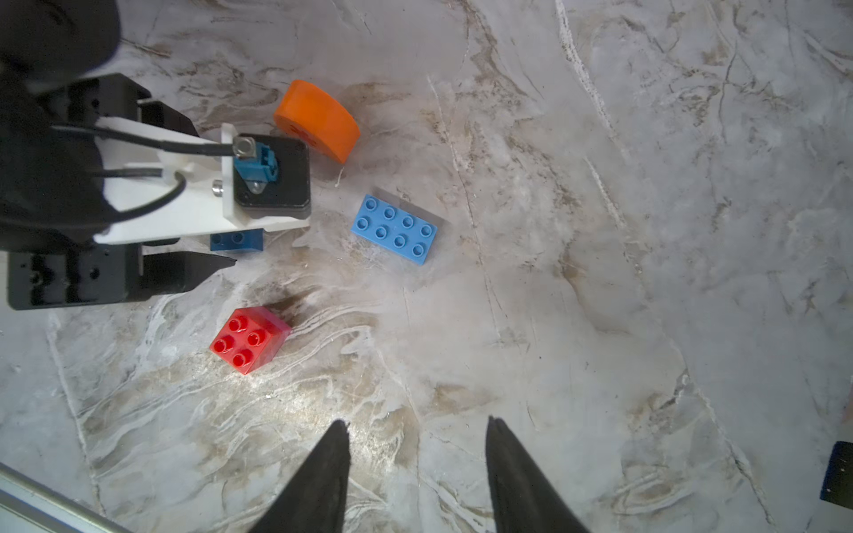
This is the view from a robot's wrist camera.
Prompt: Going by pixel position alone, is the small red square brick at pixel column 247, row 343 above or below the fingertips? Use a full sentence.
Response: The small red square brick at pixel column 247, row 343 appears above the fingertips in the picture.

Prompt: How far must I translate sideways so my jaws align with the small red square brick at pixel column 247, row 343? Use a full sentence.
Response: To line the gripper up with the small red square brick at pixel column 247, row 343, it needs to move 12.1 cm to the left.

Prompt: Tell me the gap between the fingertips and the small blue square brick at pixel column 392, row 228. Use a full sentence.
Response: The separation between the fingertips and the small blue square brick at pixel column 392, row 228 measures 16.6 cm.

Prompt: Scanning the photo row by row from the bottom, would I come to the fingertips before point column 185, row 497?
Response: No.

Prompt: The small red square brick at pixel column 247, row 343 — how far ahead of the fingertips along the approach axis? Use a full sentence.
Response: In the pointing direction, the distance still to close between the jaws and the small red square brick at pixel column 247, row 343 is 9.9 cm.

